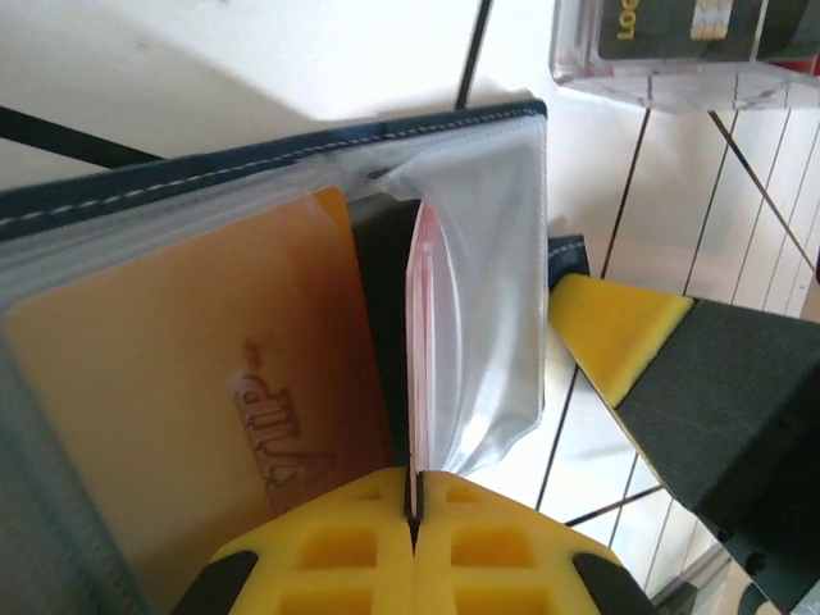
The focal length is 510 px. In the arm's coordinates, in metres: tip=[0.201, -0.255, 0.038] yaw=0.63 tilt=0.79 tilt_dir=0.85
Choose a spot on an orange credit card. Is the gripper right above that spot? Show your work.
Orange credit card: at (219, 386)
Where the gripper would land: (362, 461)
Gap right in the picture: about -0.026 m
Gap up in the picture: about 0.025 m
Picture right, in the arm's axes = (cos(yaw), sin(yaw)) = (cos(0.63), sin(0.63)) = (0.808, 0.589)
Picture up, in the arm's axes = (-sin(yaw), cos(yaw)) = (-0.589, 0.808)
Move = gap right * picture right + gap up * picture up = -0.026 * (0.808, 0.589) + 0.025 * (-0.589, 0.808) = (-0.036, 0.005) m
Target = tip + move = (0.201, -0.255) + (-0.036, 0.005) = (0.165, -0.250) m
Length of the move = sqrt((-0.036)^2 + 0.005^2) = 0.036 m
Lined up (within 0.02 m)? 0.036 >= 0.02, so no
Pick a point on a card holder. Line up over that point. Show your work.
Card holder: at (258, 159)
Where the gripper would land: (362, 461)
Gap right in the picture: about -0.012 m
Gap up in the picture: about 0.060 m
Picture right, in the arm's axes = (cos(yaw), sin(yaw)) = (cos(0.63), sin(0.63)) = (0.808, 0.589)
Picture up, in the arm's axes = (-sin(yaw), cos(yaw)) = (-0.589, 0.808)
Move = gap right * picture right + gap up * picture up = -0.012 * (0.808, 0.589) + 0.060 * (-0.589, 0.808) = (-0.045, 0.041) m
Target = tip + move = (0.201, -0.255) + (-0.045, 0.041) = (0.156, -0.214) m
Length of the move = sqrt((-0.045)^2 + 0.041^2) = 0.061 m
Lined up already (within 0.02 m)? 0.061 >= 0.02, so no
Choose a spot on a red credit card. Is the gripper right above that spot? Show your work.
Red credit card: at (419, 322)
Where the gripper would land: (362, 461)
Gap right in the picture: about 0.019 m
Gap up in the picture: about 0.026 m
Picture right, in the arm's axes = (cos(yaw), sin(yaw)) = (cos(0.63), sin(0.63)) = (0.808, 0.589)
Picture up, in the arm's axes = (-sin(yaw), cos(yaw)) = (-0.589, 0.808)
Move = gap right * picture right + gap up * picture up = 0.019 * (0.808, 0.589) + 0.026 * (-0.589, 0.808) = (0.000, 0.032) m
Target = tip + move = (0.201, -0.255) + (0.000, 0.032) = (0.201, -0.223) m
Length of the move = sqrt(0.000^2 + 0.032^2) = 0.032 m
Lined up (within 0.02 m)? 0.032 >= 0.02, so no
